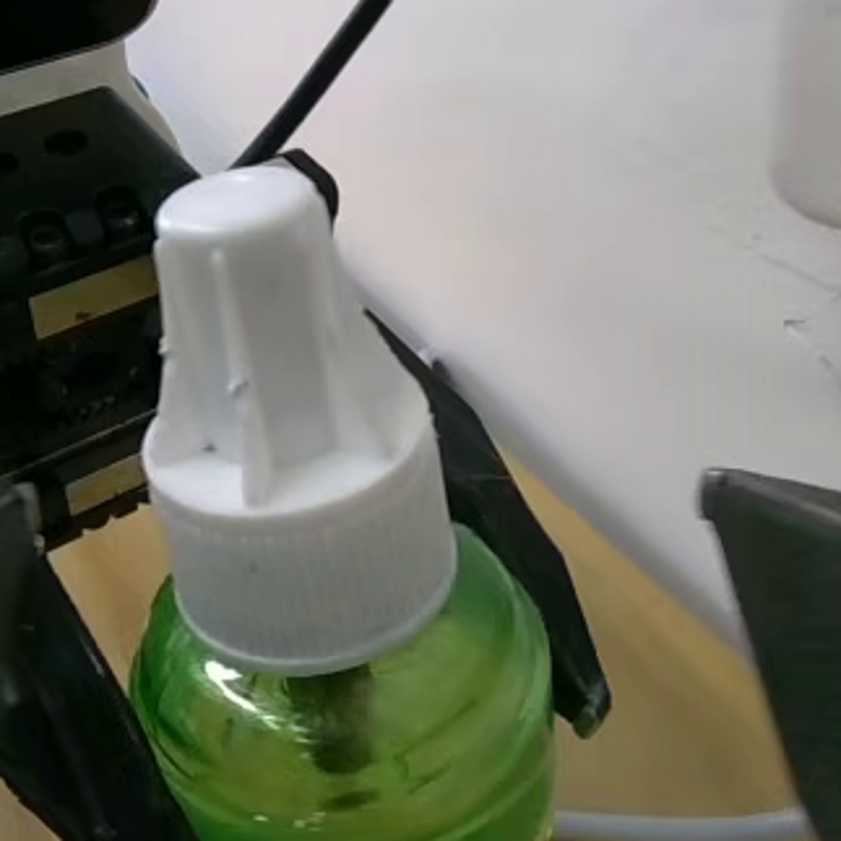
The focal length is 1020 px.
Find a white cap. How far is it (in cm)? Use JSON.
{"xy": [292, 451], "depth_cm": 8.2}
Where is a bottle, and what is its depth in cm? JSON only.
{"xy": [344, 660], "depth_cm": 9.0}
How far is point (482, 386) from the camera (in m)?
0.45
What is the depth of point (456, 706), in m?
0.10
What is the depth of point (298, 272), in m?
0.08
